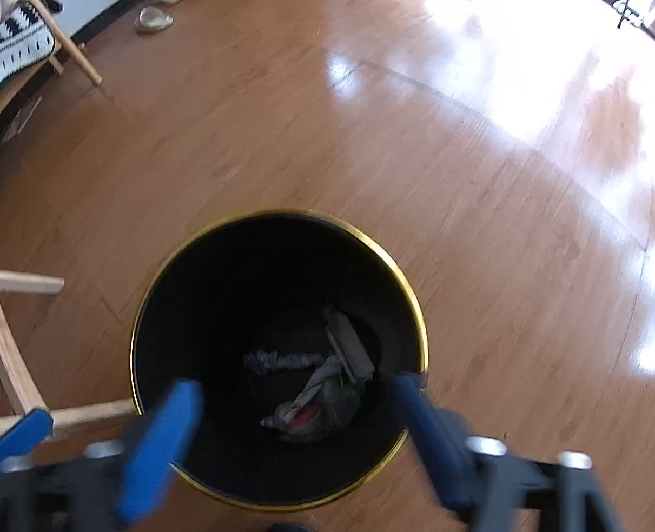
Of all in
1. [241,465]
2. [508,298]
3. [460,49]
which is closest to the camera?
[241,465]

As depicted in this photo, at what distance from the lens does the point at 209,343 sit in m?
0.376

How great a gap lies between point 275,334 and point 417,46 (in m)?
0.812

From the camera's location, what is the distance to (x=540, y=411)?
41.8cm

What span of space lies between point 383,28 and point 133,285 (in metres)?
0.933

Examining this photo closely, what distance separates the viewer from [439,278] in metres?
0.509

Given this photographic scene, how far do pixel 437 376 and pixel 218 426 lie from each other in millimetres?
317

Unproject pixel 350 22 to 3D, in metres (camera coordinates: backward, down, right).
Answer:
(-0.798, -0.735, 0.087)

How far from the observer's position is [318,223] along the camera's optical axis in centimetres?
26.7

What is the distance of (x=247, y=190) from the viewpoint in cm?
59.7

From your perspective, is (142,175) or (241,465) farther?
(142,175)

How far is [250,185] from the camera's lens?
600mm

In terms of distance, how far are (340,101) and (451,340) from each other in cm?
52.9

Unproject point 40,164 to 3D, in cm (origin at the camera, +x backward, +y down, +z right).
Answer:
(-75.7, -37.5, -93.3)

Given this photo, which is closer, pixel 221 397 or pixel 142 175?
pixel 221 397

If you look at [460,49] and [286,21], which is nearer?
[460,49]

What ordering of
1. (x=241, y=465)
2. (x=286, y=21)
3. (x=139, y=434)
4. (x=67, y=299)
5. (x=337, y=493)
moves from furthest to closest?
1. (x=286, y=21)
2. (x=67, y=299)
3. (x=241, y=465)
4. (x=337, y=493)
5. (x=139, y=434)

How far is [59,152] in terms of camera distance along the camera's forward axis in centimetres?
75.3

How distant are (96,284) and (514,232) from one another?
32.03 inches

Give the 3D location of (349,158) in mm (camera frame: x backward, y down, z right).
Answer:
(-602, -203, 44)

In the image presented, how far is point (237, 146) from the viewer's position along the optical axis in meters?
0.640

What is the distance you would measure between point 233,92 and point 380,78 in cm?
34.9

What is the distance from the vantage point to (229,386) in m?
0.402
